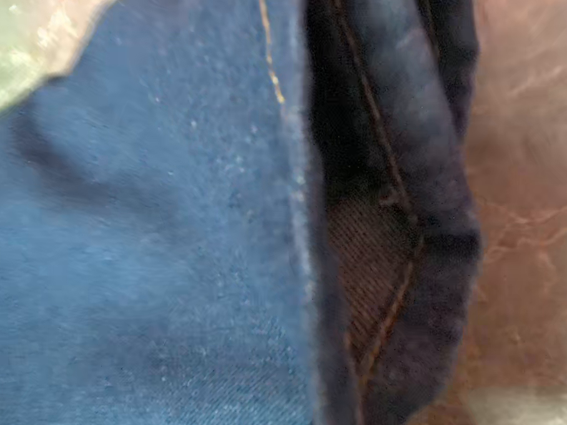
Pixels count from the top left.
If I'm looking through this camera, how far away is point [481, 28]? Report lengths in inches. ~4.8 inches.
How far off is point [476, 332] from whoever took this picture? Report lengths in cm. ~12.4 centimeters.
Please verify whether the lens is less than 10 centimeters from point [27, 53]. No.
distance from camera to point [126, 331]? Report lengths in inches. ~5.6 inches.
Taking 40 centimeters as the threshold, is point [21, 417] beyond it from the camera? No.
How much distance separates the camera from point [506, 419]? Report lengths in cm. ~12.0 centimeters.
